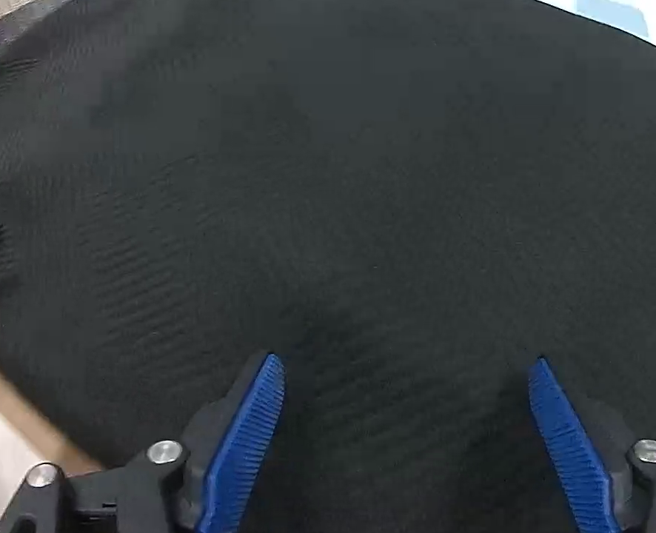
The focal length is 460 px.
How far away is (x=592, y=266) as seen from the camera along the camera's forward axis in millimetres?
143

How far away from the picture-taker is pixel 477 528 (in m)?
0.105

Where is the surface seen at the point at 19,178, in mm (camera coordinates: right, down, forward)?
(-180, -47, 211)

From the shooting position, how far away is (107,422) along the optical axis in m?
0.138

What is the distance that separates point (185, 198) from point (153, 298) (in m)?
0.047

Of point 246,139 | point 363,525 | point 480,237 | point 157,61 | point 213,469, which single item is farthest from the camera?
point 157,61

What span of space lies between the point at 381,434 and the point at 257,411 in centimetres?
4.4

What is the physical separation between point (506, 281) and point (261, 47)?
197 millimetres

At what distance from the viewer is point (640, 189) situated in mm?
158

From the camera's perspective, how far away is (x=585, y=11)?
288 mm

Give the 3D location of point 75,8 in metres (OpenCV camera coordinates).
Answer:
(-0.236, -0.220, 0.307)

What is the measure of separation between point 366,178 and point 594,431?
13.1cm

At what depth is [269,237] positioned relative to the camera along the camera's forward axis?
0.169m

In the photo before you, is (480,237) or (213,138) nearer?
(480,237)

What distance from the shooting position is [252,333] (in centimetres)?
14.9

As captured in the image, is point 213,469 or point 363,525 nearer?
point 213,469

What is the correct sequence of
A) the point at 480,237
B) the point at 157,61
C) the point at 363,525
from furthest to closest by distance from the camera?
the point at 157,61
the point at 480,237
the point at 363,525

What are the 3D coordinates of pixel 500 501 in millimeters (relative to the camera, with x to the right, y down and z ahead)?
(46, 67, 108)

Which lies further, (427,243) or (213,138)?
(213,138)

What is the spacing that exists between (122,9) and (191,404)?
32.3 centimetres

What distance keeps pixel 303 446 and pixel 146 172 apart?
14.2cm

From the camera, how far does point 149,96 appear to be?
231mm

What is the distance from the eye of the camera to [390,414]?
12.9 cm
